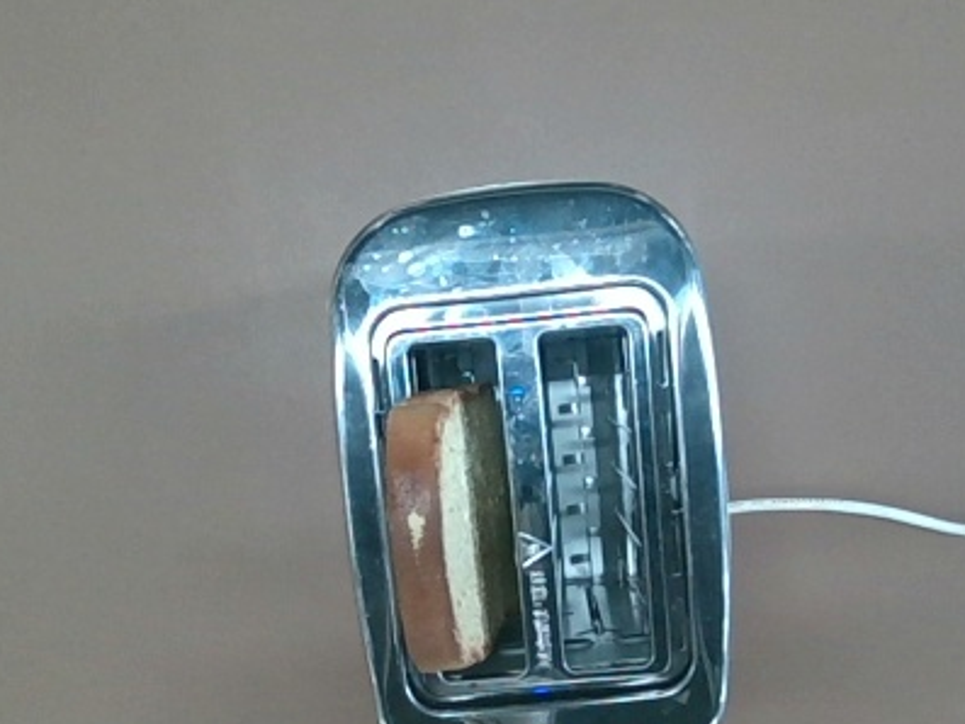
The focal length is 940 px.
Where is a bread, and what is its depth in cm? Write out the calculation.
Pixel: (448, 479)
Endpoints: (436, 389), (463, 667)
Span in pixels = sqrt((463 - 436)^2 + (667 - 389)^2) = 279 px
Actual span: about 10.5 cm
Depth = focal length * actual span / span in pixels = 940 * 10.5 / 279 = 35.4 cm
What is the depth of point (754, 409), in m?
0.553
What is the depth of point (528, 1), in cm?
52.6
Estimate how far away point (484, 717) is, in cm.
39.4
